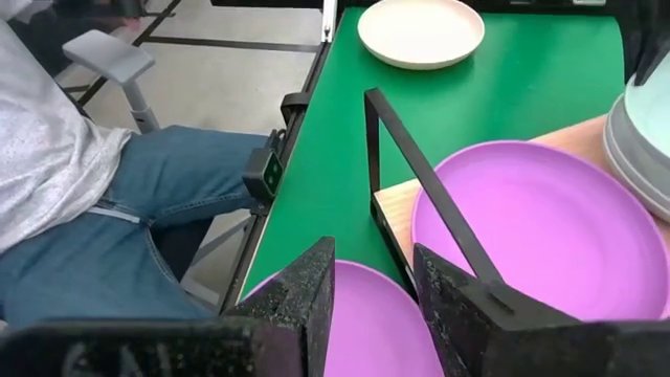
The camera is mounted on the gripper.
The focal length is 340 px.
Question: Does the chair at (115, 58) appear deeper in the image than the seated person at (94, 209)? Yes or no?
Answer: yes

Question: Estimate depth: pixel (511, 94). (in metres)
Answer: That's 0.471 m.

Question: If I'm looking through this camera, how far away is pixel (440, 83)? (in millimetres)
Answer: 496 mm or so.

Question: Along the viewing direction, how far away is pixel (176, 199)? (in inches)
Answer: The camera is 26.7 in from pixel (176, 199).

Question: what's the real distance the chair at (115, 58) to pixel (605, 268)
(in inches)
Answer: They're about 35.9 in apart.

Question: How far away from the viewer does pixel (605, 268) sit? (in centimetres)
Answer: That's 28.1 cm.

